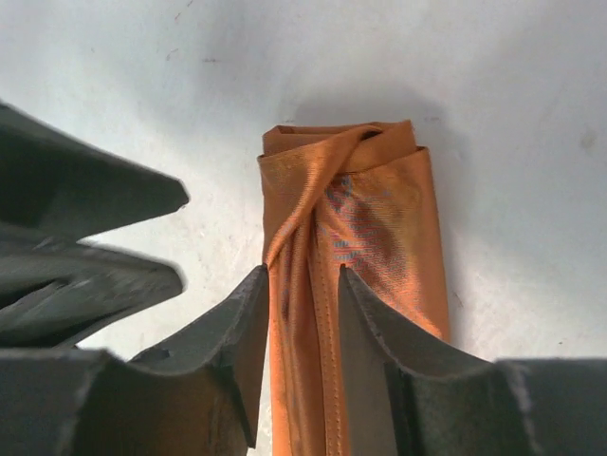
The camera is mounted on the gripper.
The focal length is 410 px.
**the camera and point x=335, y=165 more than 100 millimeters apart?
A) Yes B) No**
A

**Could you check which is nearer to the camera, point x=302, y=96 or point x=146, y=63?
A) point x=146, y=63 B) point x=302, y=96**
B

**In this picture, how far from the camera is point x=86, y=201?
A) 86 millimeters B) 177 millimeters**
B

